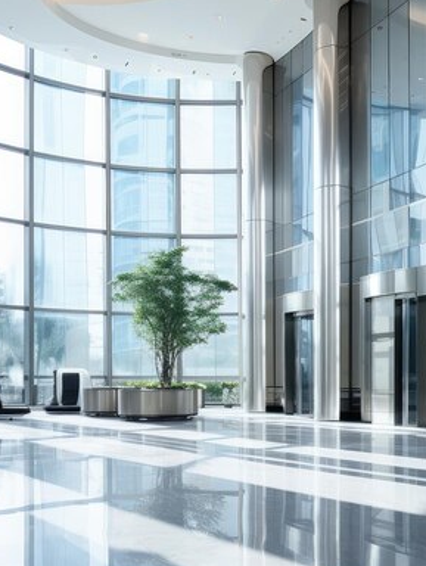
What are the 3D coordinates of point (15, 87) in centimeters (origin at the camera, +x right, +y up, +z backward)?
(-574, 568, -2334)

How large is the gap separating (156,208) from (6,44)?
21.6 feet

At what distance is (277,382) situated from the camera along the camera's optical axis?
2069cm

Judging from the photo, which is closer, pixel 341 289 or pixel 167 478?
pixel 167 478

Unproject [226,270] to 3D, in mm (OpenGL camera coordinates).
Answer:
(434, 405, -25736)

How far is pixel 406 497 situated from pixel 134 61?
1774 cm

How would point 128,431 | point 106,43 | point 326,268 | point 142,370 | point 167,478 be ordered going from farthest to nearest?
point 142,370 > point 106,43 > point 326,268 > point 128,431 > point 167,478

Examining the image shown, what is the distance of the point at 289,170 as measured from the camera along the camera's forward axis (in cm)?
2052

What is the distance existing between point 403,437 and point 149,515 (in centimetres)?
759

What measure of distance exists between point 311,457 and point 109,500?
3.76m

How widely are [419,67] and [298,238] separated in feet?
19.5

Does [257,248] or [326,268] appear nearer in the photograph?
[326,268]

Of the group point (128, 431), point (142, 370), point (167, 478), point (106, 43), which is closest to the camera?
point (167, 478)

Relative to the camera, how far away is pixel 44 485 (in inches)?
283

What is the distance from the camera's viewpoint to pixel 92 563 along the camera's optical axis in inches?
166

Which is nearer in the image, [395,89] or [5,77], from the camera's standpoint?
[395,89]

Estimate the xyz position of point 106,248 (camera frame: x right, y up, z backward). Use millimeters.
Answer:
(-3306, 1080, -24908)

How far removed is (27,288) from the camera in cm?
2321

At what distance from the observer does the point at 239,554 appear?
442cm

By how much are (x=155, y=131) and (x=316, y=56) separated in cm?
924

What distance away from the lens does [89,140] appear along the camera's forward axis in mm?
24885

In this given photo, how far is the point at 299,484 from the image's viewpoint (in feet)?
23.7

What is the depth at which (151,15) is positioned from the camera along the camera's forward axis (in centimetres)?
1914
